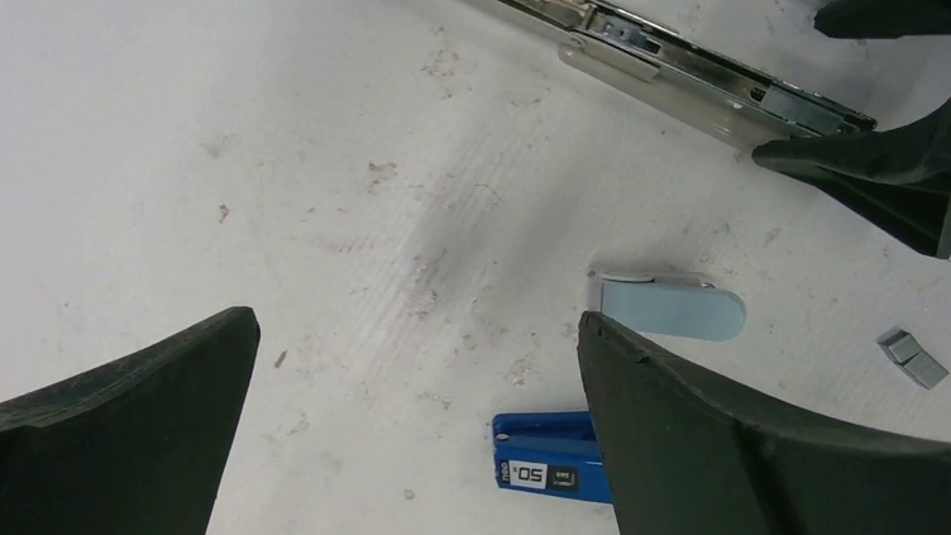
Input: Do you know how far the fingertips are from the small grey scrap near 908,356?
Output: The small grey scrap near 908,356 is 27.2cm away.
